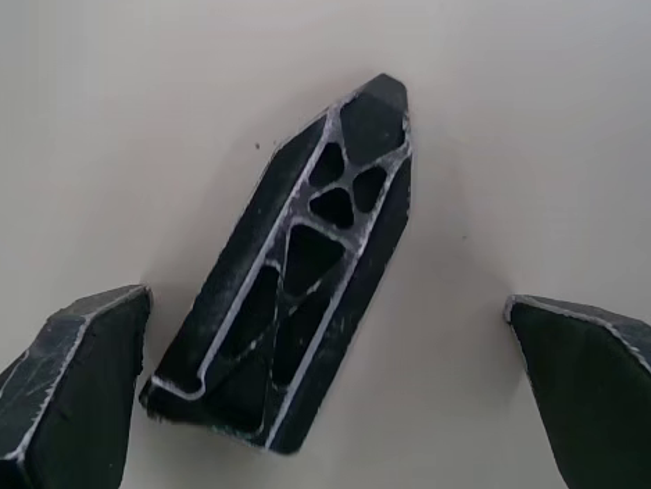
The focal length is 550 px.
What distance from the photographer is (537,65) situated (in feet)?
0.372

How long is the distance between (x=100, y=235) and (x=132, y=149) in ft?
0.059

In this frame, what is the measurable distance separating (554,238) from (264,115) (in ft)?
0.200

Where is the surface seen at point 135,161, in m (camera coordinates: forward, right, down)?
(0.105, -0.037, -0.016)

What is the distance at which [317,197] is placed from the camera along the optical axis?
3.67 inches

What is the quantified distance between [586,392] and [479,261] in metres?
0.033

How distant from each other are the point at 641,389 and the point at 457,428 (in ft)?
0.128

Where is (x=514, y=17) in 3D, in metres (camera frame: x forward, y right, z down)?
(0.115, 0.039, -0.047)

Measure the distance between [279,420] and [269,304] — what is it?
0.74 inches

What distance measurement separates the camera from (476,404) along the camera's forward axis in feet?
0.338

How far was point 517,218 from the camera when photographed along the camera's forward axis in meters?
0.107

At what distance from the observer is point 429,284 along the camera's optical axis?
0.348ft

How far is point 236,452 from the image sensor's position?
0.098m

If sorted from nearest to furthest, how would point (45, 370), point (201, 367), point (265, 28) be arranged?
point (45, 370)
point (201, 367)
point (265, 28)

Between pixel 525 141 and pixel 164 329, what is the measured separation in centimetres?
7.9

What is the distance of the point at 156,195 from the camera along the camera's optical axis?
0.103 metres

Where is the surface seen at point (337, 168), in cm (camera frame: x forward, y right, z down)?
(9.1, 0.2, -1.2)

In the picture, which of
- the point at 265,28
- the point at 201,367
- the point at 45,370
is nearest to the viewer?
the point at 45,370

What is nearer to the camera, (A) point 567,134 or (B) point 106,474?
(B) point 106,474

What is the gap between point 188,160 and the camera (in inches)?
4.13

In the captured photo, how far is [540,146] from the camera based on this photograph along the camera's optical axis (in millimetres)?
110

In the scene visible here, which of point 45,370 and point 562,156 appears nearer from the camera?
point 45,370

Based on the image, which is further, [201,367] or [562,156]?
[562,156]
